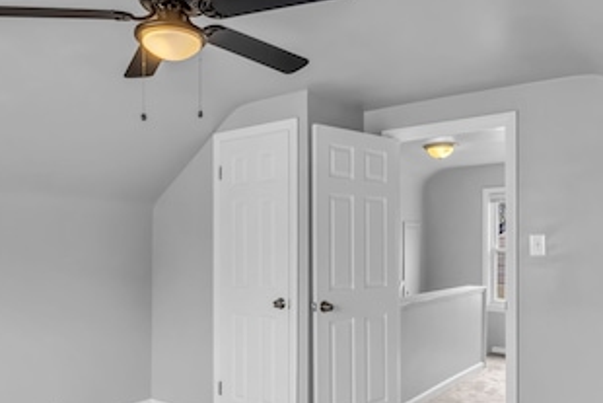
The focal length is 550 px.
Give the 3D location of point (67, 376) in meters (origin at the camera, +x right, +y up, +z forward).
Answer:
(-1.66, -1.24, 3.73)

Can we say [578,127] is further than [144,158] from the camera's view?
No

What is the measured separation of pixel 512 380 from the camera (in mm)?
3304

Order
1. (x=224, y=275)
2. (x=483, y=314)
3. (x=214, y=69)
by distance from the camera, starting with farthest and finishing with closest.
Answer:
1. (x=483, y=314)
2. (x=224, y=275)
3. (x=214, y=69)

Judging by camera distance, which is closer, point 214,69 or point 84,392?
point 214,69

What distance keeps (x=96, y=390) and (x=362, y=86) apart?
2.85 meters

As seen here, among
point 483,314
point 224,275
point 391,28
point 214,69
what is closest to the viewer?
point 391,28

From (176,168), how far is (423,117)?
6.00 feet

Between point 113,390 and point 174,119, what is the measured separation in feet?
6.81

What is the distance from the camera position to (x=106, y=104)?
3.21 meters

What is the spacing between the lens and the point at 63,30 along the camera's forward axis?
256 cm

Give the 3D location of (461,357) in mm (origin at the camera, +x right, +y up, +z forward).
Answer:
(1511, -1490, 5172)

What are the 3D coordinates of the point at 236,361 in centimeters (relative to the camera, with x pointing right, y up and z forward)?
(-46, -112, 373)

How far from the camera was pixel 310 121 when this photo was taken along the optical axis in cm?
358

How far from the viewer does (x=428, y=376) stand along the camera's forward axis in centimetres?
455

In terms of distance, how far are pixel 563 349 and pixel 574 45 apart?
1669 mm

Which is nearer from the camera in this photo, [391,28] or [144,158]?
[391,28]

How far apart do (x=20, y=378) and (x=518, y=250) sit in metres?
3.29

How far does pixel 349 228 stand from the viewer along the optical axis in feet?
11.7

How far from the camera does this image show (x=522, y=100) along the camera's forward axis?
3451 millimetres

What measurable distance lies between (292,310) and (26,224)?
186 centimetres

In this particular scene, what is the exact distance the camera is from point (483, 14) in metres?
2.50

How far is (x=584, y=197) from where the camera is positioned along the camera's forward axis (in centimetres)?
321
